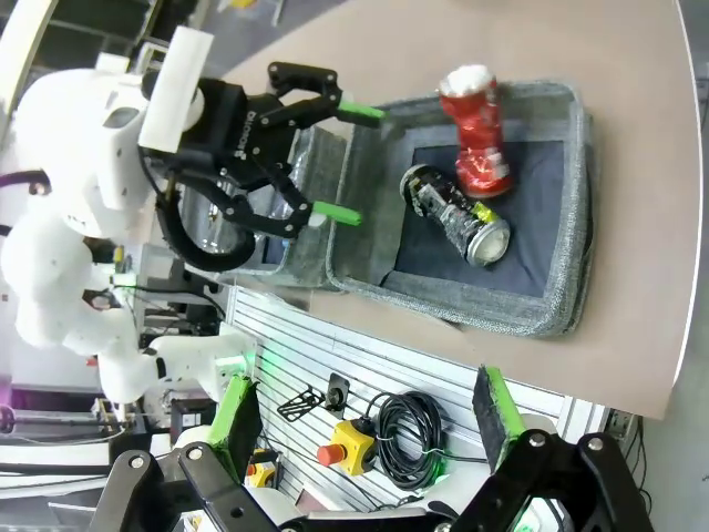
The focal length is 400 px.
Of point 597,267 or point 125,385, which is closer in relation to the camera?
point 597,267

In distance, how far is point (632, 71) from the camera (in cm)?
29.9

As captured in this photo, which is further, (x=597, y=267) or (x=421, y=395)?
(x=421, y=395)

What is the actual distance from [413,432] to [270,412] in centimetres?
46.3

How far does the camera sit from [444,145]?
1.524 ft

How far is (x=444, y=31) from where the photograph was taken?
1.587ft

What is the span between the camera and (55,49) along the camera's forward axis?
3548 mm

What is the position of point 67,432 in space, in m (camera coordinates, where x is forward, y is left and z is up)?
(3.897, 3.684, -2.041)

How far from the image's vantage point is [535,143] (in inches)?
14.86

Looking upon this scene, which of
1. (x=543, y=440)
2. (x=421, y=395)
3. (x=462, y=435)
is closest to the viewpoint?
(x=543, y=440)

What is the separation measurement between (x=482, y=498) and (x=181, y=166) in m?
0.301

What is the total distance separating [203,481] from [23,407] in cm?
596.0

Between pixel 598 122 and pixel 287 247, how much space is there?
1.286ft

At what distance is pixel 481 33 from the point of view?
1.442 feet

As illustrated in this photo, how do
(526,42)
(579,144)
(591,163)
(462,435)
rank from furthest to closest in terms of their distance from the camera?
(462,435)
(526,42)
(591,163)
(579,144)

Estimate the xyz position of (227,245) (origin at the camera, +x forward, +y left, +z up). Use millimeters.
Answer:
(734, 241, 52)

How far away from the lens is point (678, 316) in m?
0.264

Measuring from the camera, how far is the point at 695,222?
0.844 ft

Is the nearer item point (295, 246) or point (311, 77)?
point (311, 77)

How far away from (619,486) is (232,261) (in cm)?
34.9

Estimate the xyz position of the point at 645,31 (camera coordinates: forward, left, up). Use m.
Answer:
(0.281, -0.302, 0.251)

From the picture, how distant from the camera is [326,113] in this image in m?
0.313

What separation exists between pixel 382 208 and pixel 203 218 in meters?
0.658
